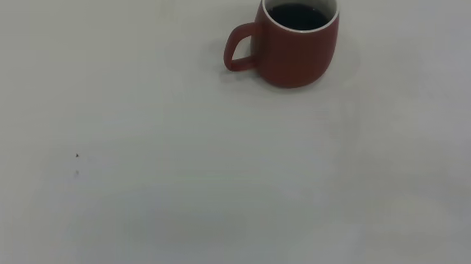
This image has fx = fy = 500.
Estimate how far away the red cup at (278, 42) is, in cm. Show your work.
Physical size: about 11.5 cm
Endpoints: (227, 42), (335, 42)
Size in pixels = 335 - 227 = 108 px
Distance from the camera = focal length * physical size / size in pixels = 500 * 11.5 / 108 = 53.2 cm
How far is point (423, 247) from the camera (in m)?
0.51
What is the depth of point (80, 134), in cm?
57.1
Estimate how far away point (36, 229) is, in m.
0.52
